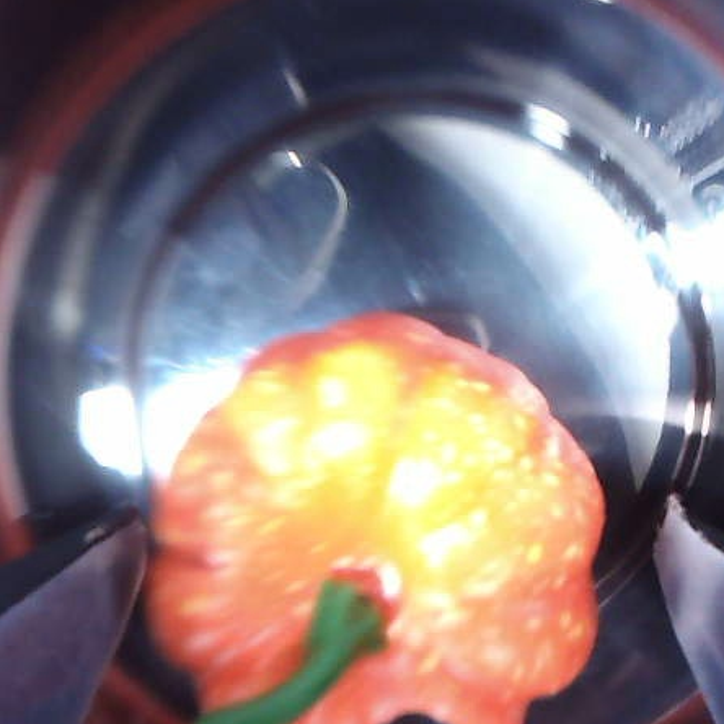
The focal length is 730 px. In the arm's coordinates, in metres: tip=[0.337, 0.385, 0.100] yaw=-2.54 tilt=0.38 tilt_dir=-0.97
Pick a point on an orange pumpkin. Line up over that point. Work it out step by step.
Orange pumpkin: at (375, 467)
Spot straight below the gripper: (402, 524)
Error right in the image ~ -0.004 m
Error up in the image ~ 0.014 m
Image right, in the arm's axes = (cos(yaw), sin(yaw)) = (cos(-2.54), sin(-2.54)) = (-0.824, -0.566)
Image up, in the arm's axes = (-sin(yaw), cos(yaw)) = (0.566, -0.824)
Move = error right * image right + error up * image up = -0.004 * (-0.824, -0.566) + 0.014 * (0.566, -0.824) = (0.011, -0.009) m
Target = tip + move = (0.337, 0.385) + (0.011, -0.009) = (0.348, 0.376) m
Length of the move = sqrt(0.011**2 + (-0.009)**2) = 0.014 m
Lined up already (within 0.02 m)? 0.014 < 0.02, so yes
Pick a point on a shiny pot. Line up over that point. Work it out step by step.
Shiny pot: at (520, 189)
Spot straight below the gripper: (402, 524)
Error right in the image ~ 0.022 m
Error up in the image ~ 0.064 m
Image right, in the arm's axes = (cos(yaw), sin(yaw)) = (cos(-2.54), sin(-2.54)) = (-0.824, -0.566)
Image up, in the arm's axes = (-sin(yaw), cos(yaw)) = (0.566, -0.824)
Move = error right * image right + error up * image up = 0.022 * (-0.824, -0.566) + 0.064 * (0.566, -0.824) = (0.018, -0.065) m
Target = tip + move = (0.337, 0.385) + (0.018, -0.065) = (0.355, 0.320) m
Length of the move = sqrt(0.018**2 + (-0.065)**2) = 0.067 m
Lined up already (within 0.02 m)? 0.067 >= 0.02, so no
